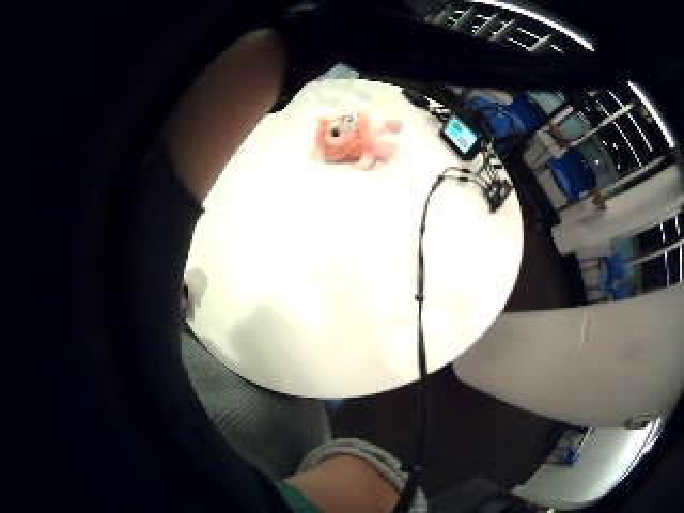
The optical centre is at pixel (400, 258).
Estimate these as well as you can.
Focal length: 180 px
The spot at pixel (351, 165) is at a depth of 29.9 centimeters.
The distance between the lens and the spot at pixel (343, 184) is 27.7 centimeters.
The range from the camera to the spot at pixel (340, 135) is 24.6 centimeters.
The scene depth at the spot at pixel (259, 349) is 15.2 centimeters.
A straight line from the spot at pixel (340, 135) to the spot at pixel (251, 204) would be 19.2 centimeters long.
